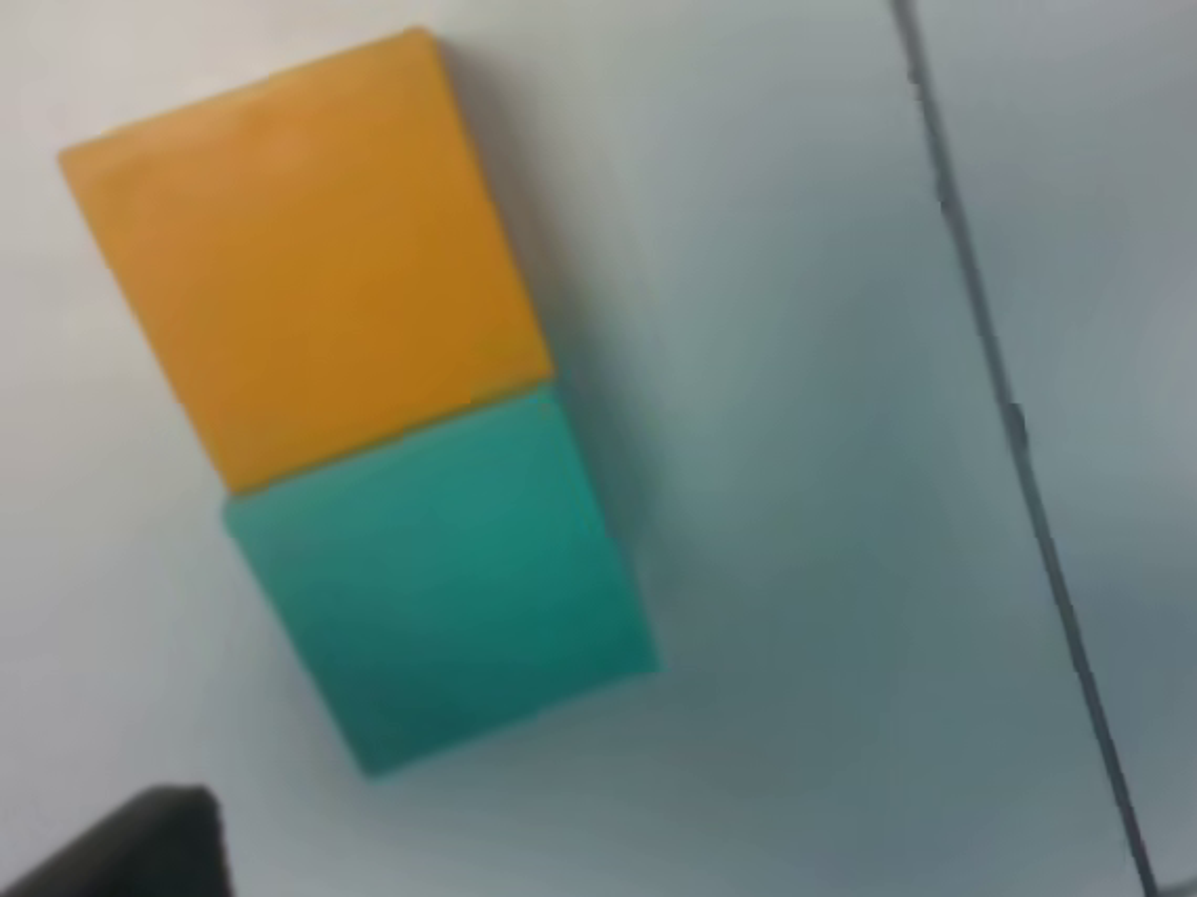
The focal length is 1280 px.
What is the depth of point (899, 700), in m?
0.206
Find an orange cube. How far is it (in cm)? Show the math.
Position in the image: (301, 236)
Edge pixels: (243, 89), (371, 442)
Size in the image = sqrt((371 - 243)^2 + (442 - 89)^2) = 375 px
Actual size ≈ 4.1 cm
Distance from the camera = focal length * actual size / size in the image = 1280 * 4.1 / 375 = 14.0 cm
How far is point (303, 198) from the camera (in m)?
0.143
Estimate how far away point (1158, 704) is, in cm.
21.4
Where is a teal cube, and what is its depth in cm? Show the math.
Position in the image: (442, 572)
Edge pixels: (294, 641), (604, 523)
Size in the image = sqrt((604 - 294)^2 + (641 - 523)^2) = 332 px
Actual size ≈ 4.2 cm
Distance from the camera = focal length * actual size / size in the image = 1280 * 4.2 / 332 = 16.2 cm
